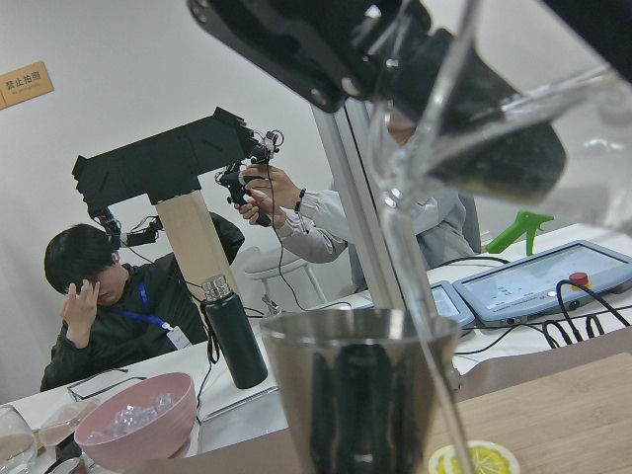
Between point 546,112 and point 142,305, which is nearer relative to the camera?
point 546,112

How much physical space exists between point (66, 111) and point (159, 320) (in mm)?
1443

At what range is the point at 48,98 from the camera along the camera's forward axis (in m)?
2.271

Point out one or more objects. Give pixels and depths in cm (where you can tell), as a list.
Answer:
- cup (513, 118): 10.2 cm
- jigger (355, 396)

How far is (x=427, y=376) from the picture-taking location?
24.3cm

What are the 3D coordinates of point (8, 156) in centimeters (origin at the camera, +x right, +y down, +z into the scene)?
(-155.9, -42.1, 231.4)

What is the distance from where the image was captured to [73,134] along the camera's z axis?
90.91 inches

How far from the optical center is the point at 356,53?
0.145 metres

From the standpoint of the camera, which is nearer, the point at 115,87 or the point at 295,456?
the point at 295,456

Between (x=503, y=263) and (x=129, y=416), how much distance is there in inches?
32.75

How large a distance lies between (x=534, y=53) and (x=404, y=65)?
5.0cm

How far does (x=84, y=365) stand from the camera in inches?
52.25

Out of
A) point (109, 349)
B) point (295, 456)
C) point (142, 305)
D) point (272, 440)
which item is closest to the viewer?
point (295, 456)

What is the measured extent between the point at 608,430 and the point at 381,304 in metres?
0.220

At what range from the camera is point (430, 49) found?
0.133m

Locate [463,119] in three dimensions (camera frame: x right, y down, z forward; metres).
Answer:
(0.035, -0.028, 0.109)

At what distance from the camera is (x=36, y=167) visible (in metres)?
2.330

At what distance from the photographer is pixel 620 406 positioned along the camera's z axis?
38.2 centimetres
